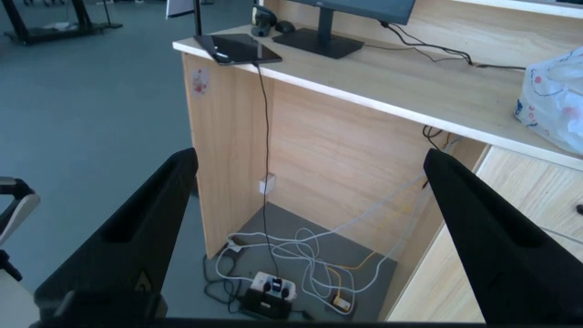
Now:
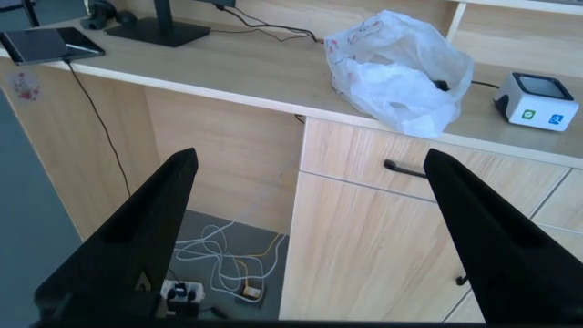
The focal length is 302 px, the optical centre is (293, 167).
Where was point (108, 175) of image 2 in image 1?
[233, 166]
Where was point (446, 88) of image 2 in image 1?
out of view
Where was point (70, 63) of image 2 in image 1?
[258, 66]
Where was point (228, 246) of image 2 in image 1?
[320, 252]
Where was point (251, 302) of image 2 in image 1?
[341, 314]
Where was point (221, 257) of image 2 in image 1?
[314, 262]
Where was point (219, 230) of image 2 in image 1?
[316, 235]
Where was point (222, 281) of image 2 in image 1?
[313, 286]
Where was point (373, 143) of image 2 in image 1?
[570, 184]
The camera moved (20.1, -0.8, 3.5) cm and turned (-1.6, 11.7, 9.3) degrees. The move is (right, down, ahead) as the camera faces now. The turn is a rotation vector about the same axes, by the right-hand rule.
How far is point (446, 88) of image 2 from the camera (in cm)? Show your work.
In image 1: out of view, so can't triangulate
Depth by eye ≈ 58.6 cm
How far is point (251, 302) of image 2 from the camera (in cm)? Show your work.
In image 1: (341, 314)
Lens distortion: small
With the camera's turn undone = (341, 314) rotated by (1.6, -11.7, -9.3) degrees = (301, 297)
Parallax in x = 301 - 251 = 50 px
Pixels from centre = 301 - 293 = 8 px
Depth = (focal length · move right - pixels from centre · move ahead) / parallax = (302 · 20.1 - 8 · 3.5) / 50 = (6070.2 - 28) / 50 = 6042.2 / 50 = 120.8 cm
